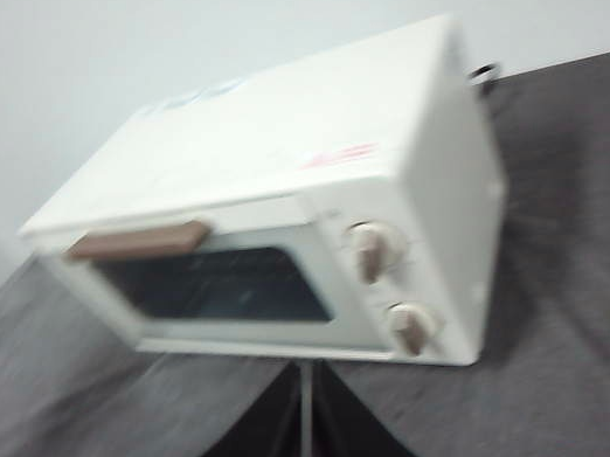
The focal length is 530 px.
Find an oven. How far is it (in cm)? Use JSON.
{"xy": [284, 196], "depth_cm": 32.3}
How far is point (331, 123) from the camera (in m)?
0.354
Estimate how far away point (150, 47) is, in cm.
83.2
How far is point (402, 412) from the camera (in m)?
0.408
